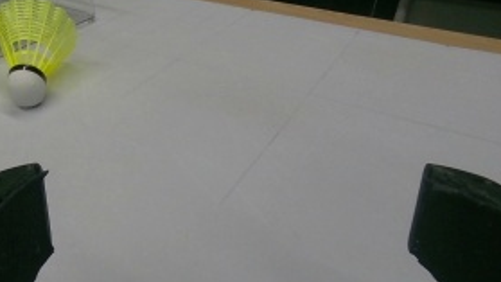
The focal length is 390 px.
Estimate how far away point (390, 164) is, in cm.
23.2
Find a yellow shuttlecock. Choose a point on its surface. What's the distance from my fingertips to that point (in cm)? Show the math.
Where the fingertips would meet: at (227, 198), depth: about 11.2 cm
Yellow shuttlecock: at (35, 24), depth: about 29.0 cm
Forward = object depth - fingertip depth = 29.0 - 11.2 = 17.8 cm
Right of the fingertips: about -12.9 cm
Down from the fingertips: about -11.7 cm
Distance = sqrt(forward^2 + right^2 + down^2) = sqrt(17.8^2 + (-12.9)^2 + (-11.7)^2) = 24.9 cm
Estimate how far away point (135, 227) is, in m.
0.197
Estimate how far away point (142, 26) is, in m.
0.400
